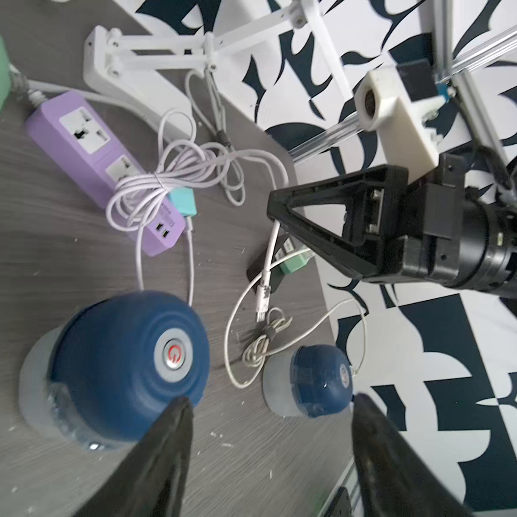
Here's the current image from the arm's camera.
Q1. Tell me if the navy grinder at (122, 362) is further right than the fingers.
A1. No.

Q2. Distance the end effector must still advance to draw even with the navy grinder at (122, 362)? Roughly is fine.
A2. About 0.05 meters.

